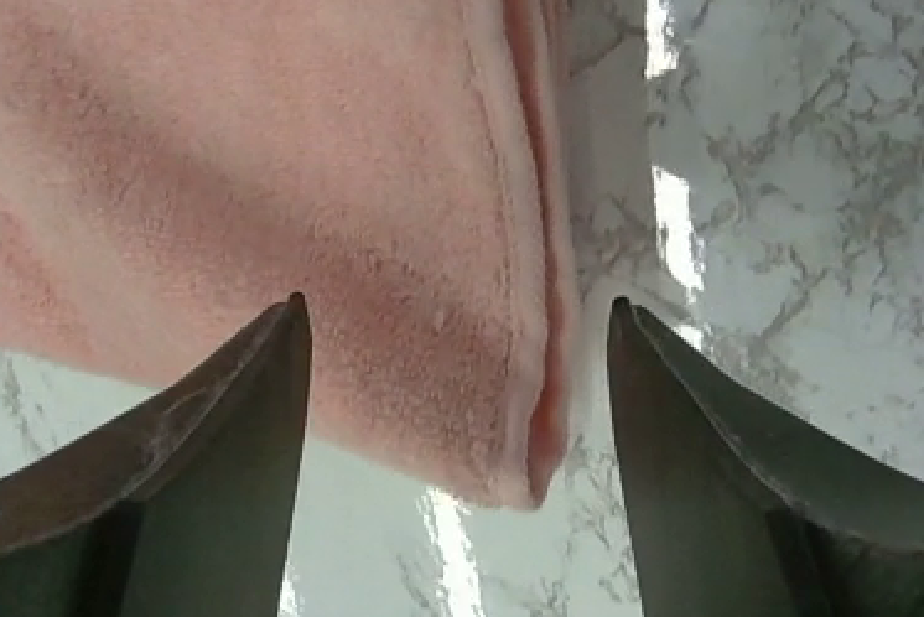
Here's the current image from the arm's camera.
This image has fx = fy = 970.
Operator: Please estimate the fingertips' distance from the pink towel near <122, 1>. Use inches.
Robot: 4.5
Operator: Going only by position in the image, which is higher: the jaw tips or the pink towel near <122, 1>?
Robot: the pink towel near <122, 1>
